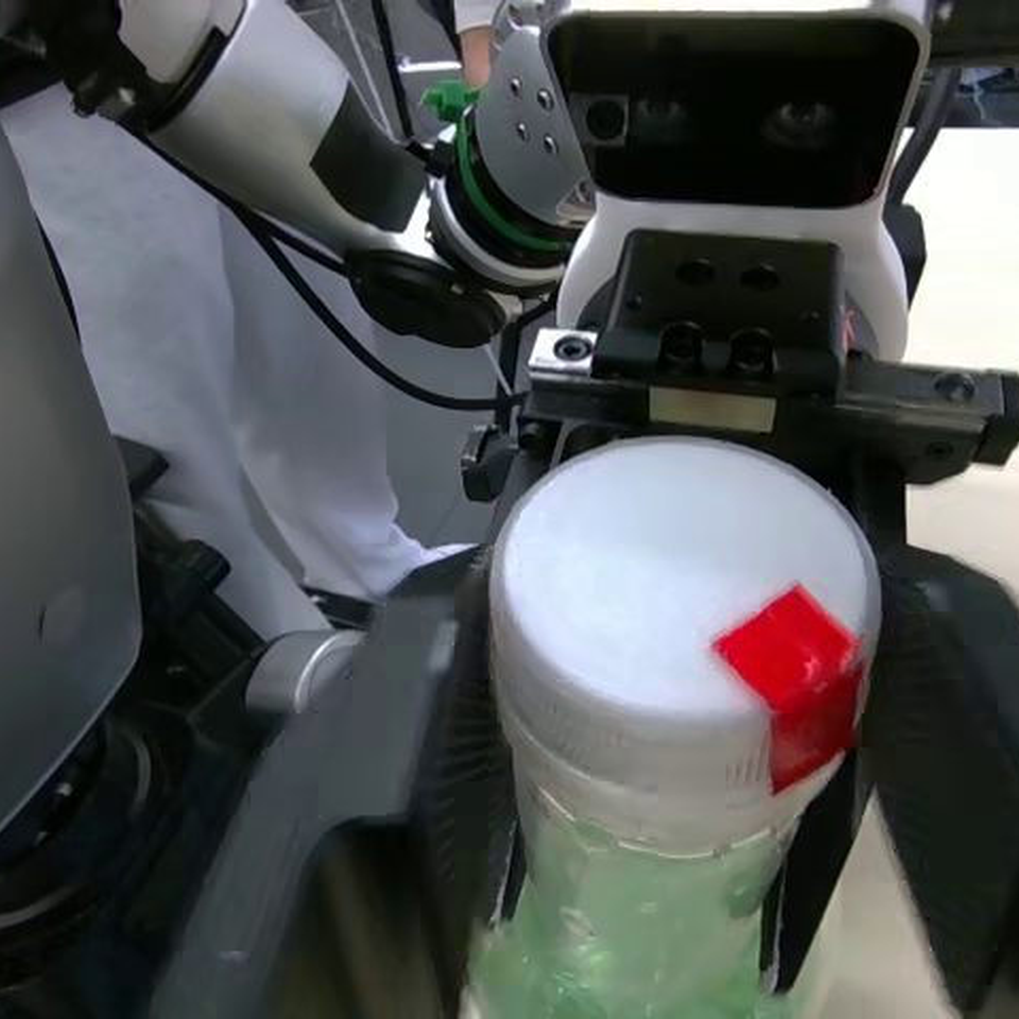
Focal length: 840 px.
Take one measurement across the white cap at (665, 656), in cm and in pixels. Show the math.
Physical size ≈ 4.3 cm
Edge pixels: (610, 829), (734, 443)
Apparent size = √((734 − 610)² + (829 − 443)²) = 405 px
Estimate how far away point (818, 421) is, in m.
0.116
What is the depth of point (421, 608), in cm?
7.1
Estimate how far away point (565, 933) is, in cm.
10.1
